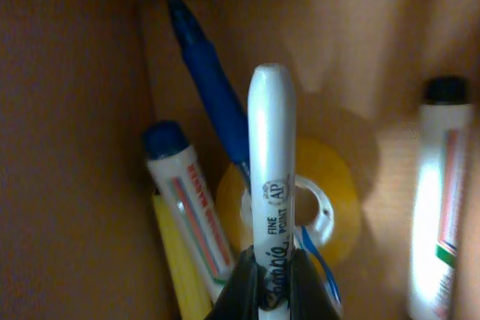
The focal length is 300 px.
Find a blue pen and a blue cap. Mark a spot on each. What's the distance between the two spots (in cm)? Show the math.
Blue pen: at (224, 108), depth: about 10.7 cm
Blue cap: at (164, 140), depth: about 9.7 cm
Gap in the image plane: about 2.1 cm
Depth gap = 10.7 - 9.7 = 1.0 cm
Total distance = sqrt(gap in the image plane^2 + depth gap^2) = sqrt(2.1^2 + 1.0^2) = 2.3 cm
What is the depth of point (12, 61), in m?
0.072
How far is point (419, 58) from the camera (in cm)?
11.1
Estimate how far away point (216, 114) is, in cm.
10.7
